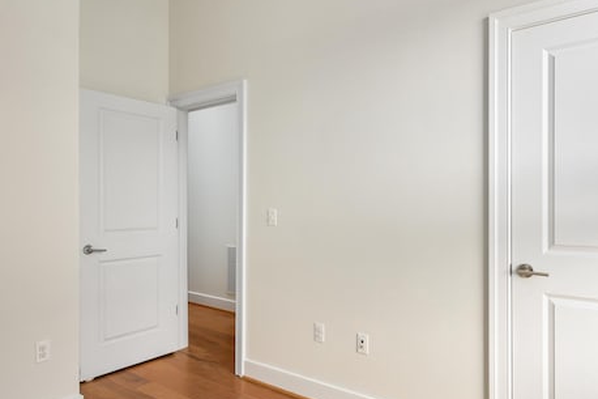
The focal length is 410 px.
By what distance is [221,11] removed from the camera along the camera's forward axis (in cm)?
332

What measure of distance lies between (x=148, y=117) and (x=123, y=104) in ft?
0.73

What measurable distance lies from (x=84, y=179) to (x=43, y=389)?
4.52 feet

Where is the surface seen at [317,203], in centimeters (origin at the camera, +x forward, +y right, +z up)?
(272, 13, -3)

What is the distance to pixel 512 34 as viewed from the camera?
1.95 meters

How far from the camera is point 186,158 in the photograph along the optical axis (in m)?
3.76

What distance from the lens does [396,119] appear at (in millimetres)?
2343

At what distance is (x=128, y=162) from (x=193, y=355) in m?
1.69

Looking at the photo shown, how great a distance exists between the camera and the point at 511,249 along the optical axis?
1.95 metres

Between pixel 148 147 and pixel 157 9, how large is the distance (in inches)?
48.9

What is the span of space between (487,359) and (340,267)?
3.18 feet

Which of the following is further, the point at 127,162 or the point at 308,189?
the point at 127,162

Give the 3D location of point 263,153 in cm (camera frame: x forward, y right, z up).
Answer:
(304, -25, 33)

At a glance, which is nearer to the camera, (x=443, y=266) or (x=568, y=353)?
(x=568, y=353)

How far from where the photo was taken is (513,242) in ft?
6.38

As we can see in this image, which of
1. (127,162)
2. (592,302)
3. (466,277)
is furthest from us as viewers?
(127,162)

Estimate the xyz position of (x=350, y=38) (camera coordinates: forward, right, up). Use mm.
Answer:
(2550, 323, 991)

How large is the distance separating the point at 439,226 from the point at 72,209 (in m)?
2.17

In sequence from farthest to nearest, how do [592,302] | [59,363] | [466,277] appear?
1. [59,363]
2. [466,277]
3. [592,302]

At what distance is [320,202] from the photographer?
8.88 feet

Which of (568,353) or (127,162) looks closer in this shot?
(568,353)

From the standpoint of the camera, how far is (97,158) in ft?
10.4

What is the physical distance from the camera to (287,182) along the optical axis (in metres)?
2.89
